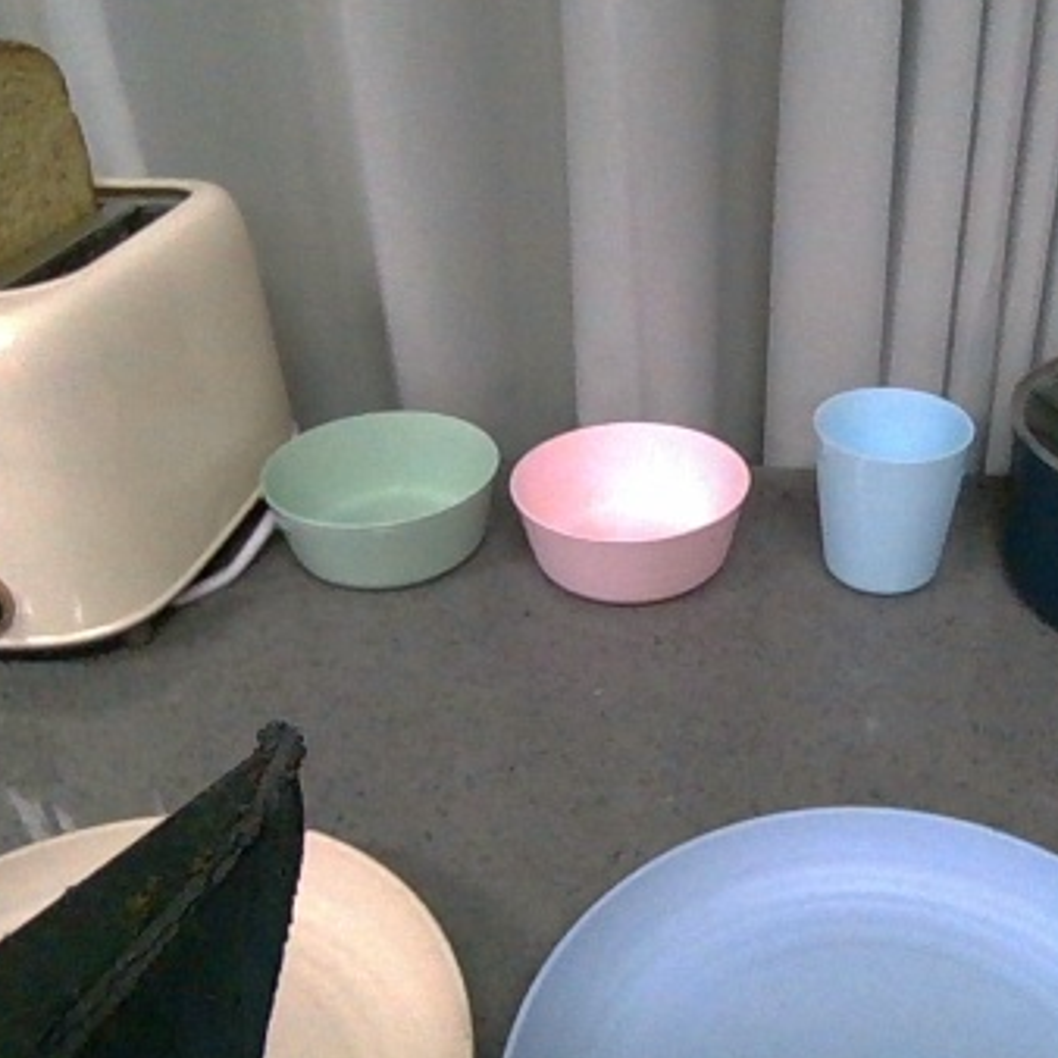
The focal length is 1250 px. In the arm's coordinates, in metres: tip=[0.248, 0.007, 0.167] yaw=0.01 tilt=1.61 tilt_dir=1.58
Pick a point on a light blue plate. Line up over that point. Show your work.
Light blue plate: at (893, 1037)
Where the gripper would land: below the picture
Gap right in the picture ≈ 0.042 m
Gap up in the picture ≈ 0.185 m
Picture right, in the arm's axes = (cos(yaw), sin(yaw)) = (cos(0.01), sin(0.01)) = (1.000, 0.010)
Picture up, in the arm's axes = (-sin(yaw), cos(yaw)) = (-0.010, 1.000)
Move = gap right × picture right + gap up × picture up = 0.042 × (1.000, 0.010) + 0.185 × (-0.010, 1.000) = (0.040, 0.185) m
New position = tip + move = (0.248, 0.007) + (0.040, 0.185) = (0.288, 0.192) m
Distance to move = √(0.040² + 0.185²) = 0.189 m
Already lined up (within 0.02 m)? 0.189 ≥ 0.02, so no
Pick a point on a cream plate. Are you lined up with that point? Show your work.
Cream plate: at (377, 1025)
Where the gripper would land: below the picture
Gap right in the picture ≈ -0.115 m
Gap up in the picture ≈ 0.180 m
Picture right, in the arm's axes = (cos(yaw), sin(yaw)) = (cos(0.01), sin(0.01)) = (1.000, 0.010)
Picture up, in the arm's axes = (-sin(yaw), cos(yaw)) = (-0.010, 1.000)
Move = gap right × picture right + gap up × picture up = -0.115 × (1.000, 0.010) + 0.180 × (-0.010, 1.000) = (-0.117, 0.179) m
New position = tip + move = (0.248, 0.007) + (-0.117, 0.179) = (0.131, 0.186) m
Distance to move = √((-0.117)² + 0.179²) = 0.214 m
Lined up (within 0.02 m)? 0.214 ≥ 0.02, so no
